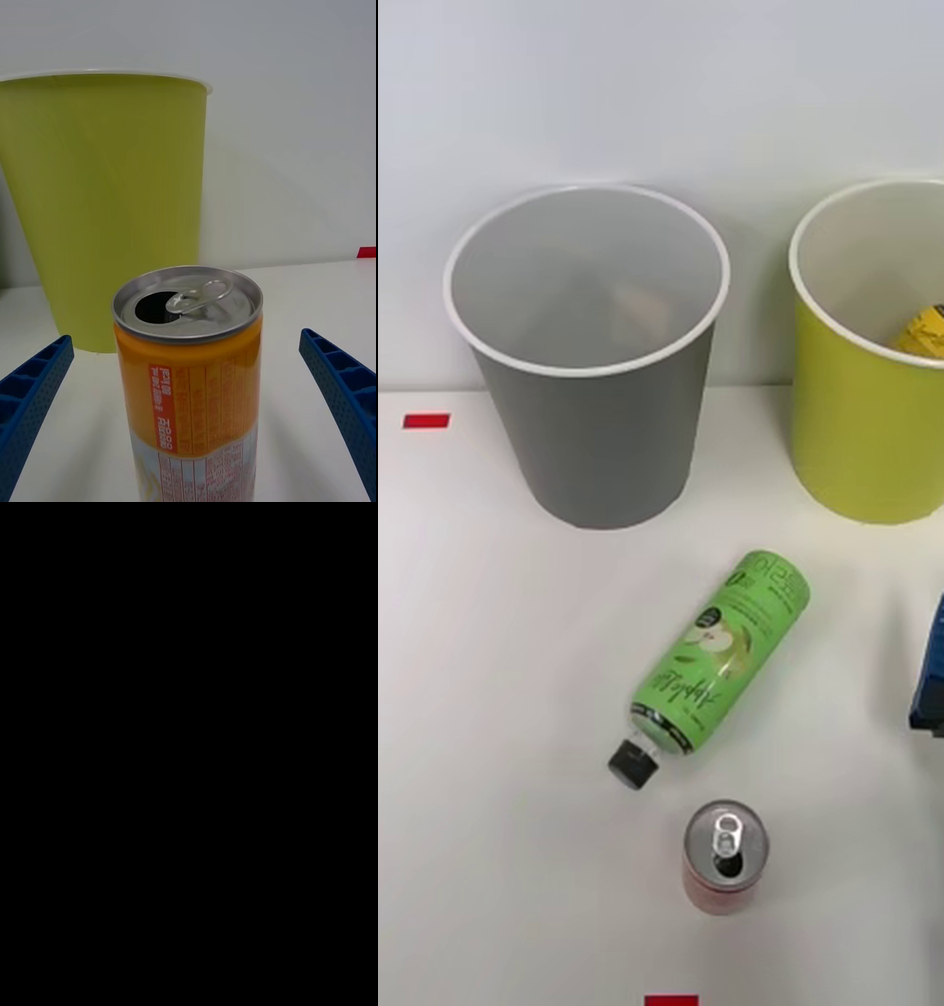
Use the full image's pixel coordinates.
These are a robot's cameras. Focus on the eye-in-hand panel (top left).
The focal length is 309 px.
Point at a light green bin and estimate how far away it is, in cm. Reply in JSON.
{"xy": [109, 197], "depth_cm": 22.7}
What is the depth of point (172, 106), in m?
0.221
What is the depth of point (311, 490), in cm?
16.9
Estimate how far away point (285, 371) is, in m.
0.258
